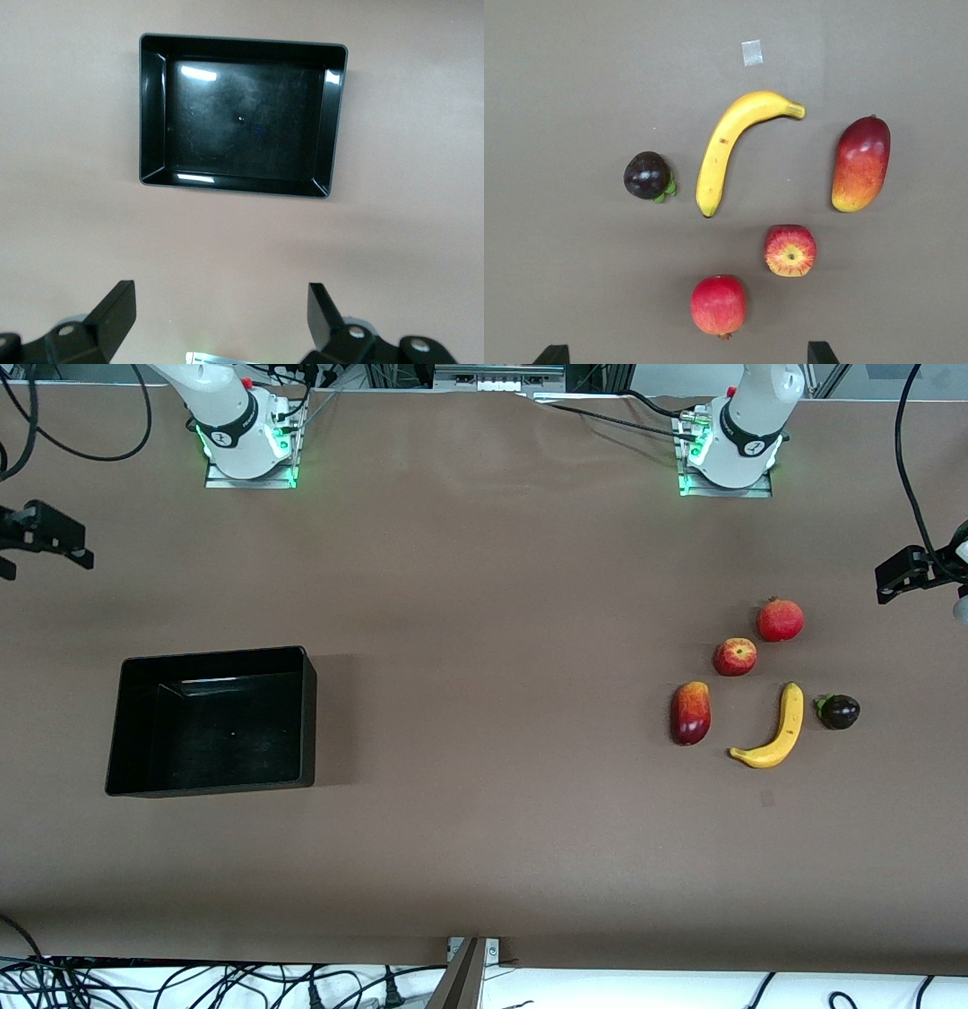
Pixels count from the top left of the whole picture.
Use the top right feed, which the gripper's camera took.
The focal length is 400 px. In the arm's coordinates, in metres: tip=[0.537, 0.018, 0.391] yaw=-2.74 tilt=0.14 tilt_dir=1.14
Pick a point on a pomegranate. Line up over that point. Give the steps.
Pomegranate: at (719, 305)
Where the gripper would land: (739, 193)
Error right in the picture ≈ -0.023 m
Error up in the picture ≈ -0.135 m
Picture right, in the arm's axes = (cos(yaw), sin(yaw)) = (cos(-2.74), sin(-2.74)) = (-0.920, -0.391)
Picture up, in the arm's axes = (-sin(yaw), cos(yaw)) = (0.391, -0.920)
Move = error right × picture right + error up × picture up = -0.023 × (-0.920, -0.391) + (-0.135) × (0.391, -0.920) = (-0.032, 0.133) m
Target = tip + move = (0.537, 0.018) + (-0.032, 0.133) = (0.505, 0.151) m
Length of the move = √((-0.032)² + 0.133²) = 0.137 m
Lined up to begin with (within 0.02 m)? 0.137 ≥ 0.02, so no
